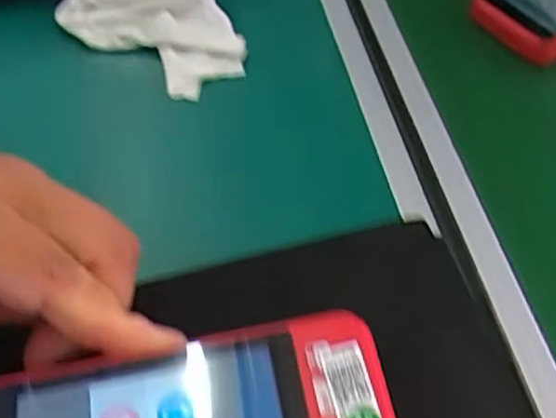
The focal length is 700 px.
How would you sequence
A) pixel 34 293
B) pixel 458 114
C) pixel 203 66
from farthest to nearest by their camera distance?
pixel 458 114
pixel 203 66
pixel 34 293

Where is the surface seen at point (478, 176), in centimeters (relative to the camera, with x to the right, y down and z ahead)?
(16.1, -2.6, 55.8)

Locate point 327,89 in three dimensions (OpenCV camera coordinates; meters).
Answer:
(0.036, -0.088, 0.512)

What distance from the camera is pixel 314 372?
204mm

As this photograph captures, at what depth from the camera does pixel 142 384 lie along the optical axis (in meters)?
0.204

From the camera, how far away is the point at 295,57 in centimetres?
48.1

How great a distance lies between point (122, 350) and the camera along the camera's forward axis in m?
0.211

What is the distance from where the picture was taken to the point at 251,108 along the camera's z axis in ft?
1.715

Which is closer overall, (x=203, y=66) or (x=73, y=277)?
(x=73, y=277)

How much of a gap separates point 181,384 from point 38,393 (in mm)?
42

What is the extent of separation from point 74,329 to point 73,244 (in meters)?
0.026

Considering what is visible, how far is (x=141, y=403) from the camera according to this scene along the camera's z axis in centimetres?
20.1

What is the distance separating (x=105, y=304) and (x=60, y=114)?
319 millimetres

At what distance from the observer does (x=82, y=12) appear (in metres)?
0.427

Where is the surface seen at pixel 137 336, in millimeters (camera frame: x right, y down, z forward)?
(-43, 39, 213)

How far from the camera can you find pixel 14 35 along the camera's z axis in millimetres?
443

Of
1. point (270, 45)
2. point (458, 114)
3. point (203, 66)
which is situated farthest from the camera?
point (458, 114)

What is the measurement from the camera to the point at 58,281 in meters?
0.207

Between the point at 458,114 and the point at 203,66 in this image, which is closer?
the point at 203,66

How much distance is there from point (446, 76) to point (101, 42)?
0.864 feet

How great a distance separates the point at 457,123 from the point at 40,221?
39.5 cm

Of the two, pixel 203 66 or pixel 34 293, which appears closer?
pixel 34 293
